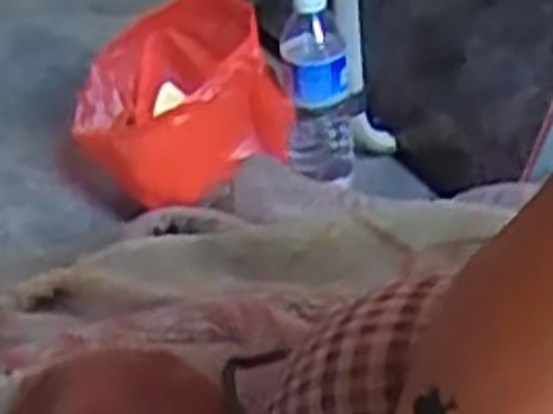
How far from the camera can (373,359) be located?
36.5 cm

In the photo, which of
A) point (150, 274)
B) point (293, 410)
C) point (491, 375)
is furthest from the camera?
point (150, 274)

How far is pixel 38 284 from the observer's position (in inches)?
32.59

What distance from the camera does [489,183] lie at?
3.782ft

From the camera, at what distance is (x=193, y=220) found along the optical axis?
98.8cm

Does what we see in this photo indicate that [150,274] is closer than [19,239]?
Yes

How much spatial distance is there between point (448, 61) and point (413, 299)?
947 mm

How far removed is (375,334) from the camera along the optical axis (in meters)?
0.37

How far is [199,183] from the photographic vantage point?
3.976ft

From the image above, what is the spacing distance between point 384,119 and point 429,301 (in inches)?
37.55

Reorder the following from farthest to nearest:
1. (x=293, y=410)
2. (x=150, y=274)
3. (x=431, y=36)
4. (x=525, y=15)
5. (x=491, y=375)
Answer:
(x=431, y=36), (x=525, y=15), (x=150, y=274), (x=293, y=410), (x=491, y=375)

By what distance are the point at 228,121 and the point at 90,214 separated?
0.665 ft

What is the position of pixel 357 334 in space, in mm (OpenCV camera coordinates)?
(25, 40, 374)

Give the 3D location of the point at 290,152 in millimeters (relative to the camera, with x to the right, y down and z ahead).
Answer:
(15, -56, 1223)

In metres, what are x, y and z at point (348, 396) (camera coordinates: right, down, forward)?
(0.022, 0.058, 0.363)

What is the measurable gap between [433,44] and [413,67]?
0.03 m

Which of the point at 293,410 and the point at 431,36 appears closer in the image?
the point at 293,410

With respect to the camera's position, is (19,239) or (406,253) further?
(19,239)

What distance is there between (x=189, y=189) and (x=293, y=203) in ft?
0.37

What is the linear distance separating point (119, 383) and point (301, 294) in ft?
0.94

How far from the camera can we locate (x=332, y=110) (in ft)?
4.10

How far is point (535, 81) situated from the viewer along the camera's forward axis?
3.745 feet

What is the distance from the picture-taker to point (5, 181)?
4.304ft
